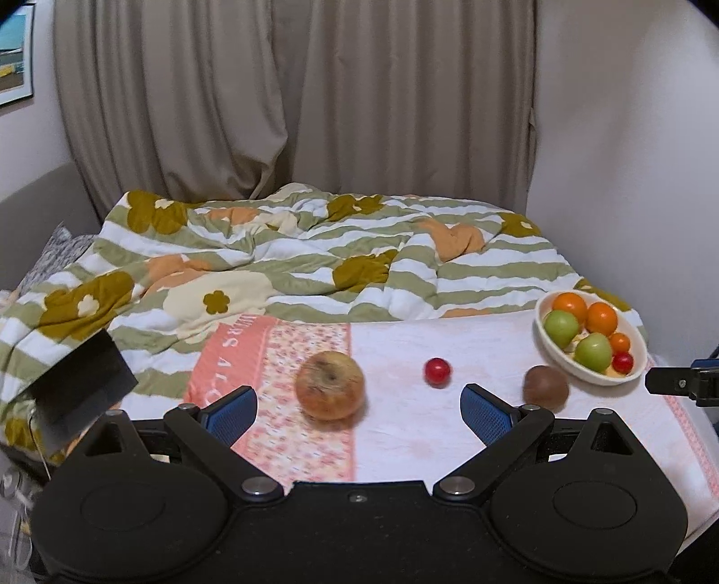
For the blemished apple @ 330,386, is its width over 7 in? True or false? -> false
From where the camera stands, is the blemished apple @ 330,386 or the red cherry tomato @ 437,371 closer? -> blemished apple
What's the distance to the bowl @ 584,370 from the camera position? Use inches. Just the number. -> 13.4
